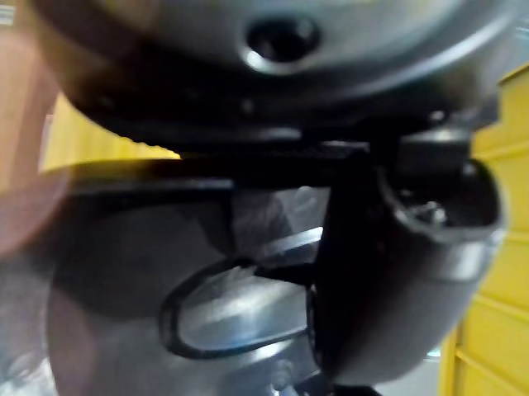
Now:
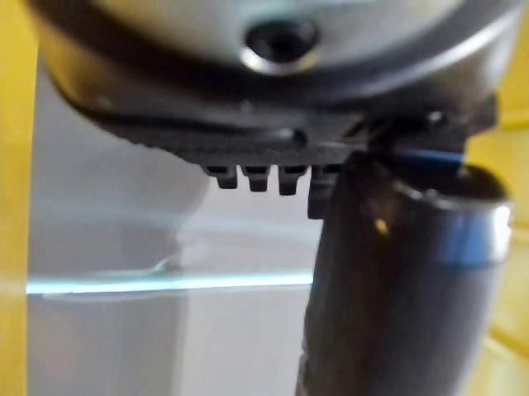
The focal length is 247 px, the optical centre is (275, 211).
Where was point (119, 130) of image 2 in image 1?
on the gripper
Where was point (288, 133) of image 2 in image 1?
on the gripper
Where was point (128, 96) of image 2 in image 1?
on the gripper
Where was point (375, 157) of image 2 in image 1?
on the gripper
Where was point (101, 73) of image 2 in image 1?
on the gripper
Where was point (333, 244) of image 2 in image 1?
on the gripper
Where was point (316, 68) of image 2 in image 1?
moved
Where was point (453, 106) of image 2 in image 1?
on the gripper
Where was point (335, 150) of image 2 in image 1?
on the gripper
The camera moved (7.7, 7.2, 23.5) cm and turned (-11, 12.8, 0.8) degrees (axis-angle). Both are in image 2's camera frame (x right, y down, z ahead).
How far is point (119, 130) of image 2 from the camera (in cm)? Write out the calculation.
In image 1: it moves with the camera, so can't triangulate
Depth by eye ≈ 5.7 cm
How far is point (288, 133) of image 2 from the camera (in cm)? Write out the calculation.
In image 1: it moves with the camera, so can't triangulate
Depth by eye ≈ 5.6 cm
